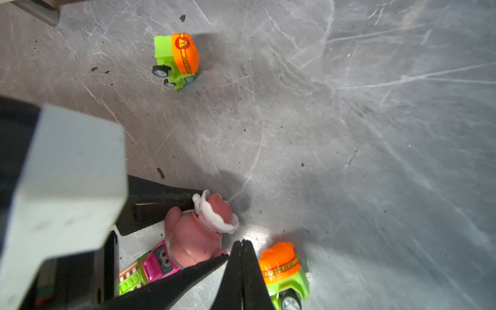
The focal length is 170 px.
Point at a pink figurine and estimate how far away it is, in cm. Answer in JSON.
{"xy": [195, 229], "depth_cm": 13.7}
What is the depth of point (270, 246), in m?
0.147
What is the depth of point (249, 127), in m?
0.160
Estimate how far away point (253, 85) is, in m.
0.162
